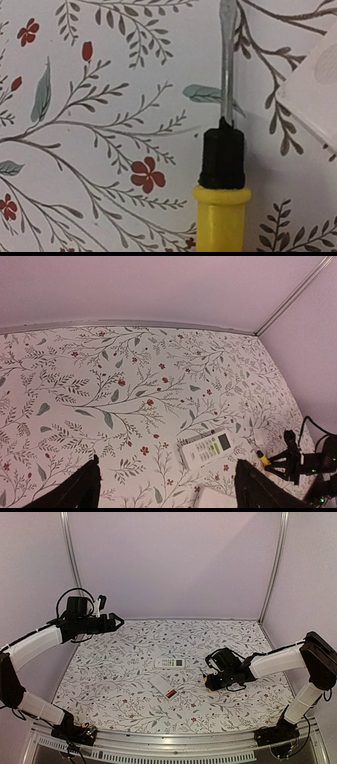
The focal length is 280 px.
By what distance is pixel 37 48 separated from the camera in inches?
5.28

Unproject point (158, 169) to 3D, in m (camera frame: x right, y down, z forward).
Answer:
(-0.004, 0.017, 0.106)

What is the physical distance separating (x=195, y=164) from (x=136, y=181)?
2.5 cm

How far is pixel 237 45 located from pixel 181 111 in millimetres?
33

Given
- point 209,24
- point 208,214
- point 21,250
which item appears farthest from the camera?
point 21,250

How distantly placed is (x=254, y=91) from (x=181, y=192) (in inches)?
1.83

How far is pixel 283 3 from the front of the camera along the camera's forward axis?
0.315 ft

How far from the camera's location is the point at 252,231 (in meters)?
0.09

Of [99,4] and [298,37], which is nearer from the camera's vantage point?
[298,37]

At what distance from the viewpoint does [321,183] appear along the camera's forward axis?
0.284 ft

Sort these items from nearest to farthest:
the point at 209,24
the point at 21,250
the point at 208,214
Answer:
the point at 208,214, the point at 209,24, the point at 21,250

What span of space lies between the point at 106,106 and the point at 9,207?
82mm

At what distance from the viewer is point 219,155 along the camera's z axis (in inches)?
3.30

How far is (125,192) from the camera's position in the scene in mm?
110

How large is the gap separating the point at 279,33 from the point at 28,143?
0.12m

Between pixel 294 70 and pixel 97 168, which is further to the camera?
pixel 97 168

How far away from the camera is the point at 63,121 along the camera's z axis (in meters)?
0.12

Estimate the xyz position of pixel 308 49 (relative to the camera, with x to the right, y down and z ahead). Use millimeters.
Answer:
(51, -29, 92)

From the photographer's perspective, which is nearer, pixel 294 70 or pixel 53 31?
pixel 294 70

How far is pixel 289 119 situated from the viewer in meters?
0.09

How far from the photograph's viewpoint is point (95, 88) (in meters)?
0.12

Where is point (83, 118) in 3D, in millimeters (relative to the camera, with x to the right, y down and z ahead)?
(-38, -3, 120)

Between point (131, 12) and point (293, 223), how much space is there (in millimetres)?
108
